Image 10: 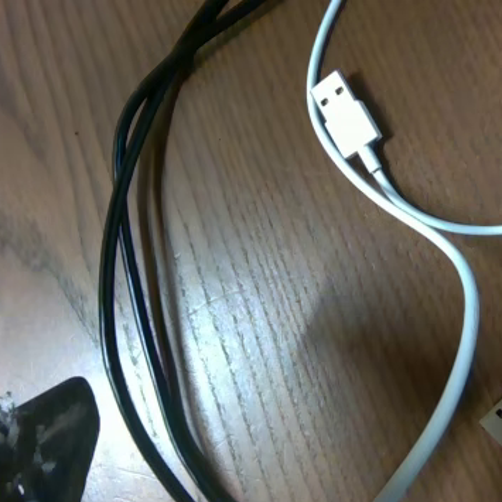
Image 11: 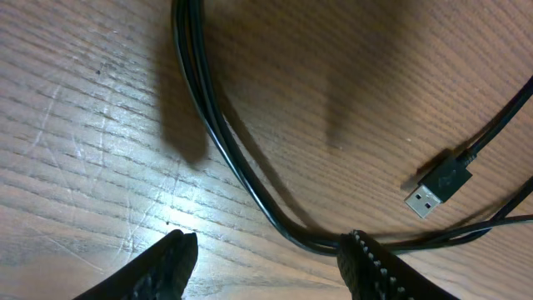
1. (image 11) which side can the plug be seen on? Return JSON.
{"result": "right"}
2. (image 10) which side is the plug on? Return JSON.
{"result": "right"}
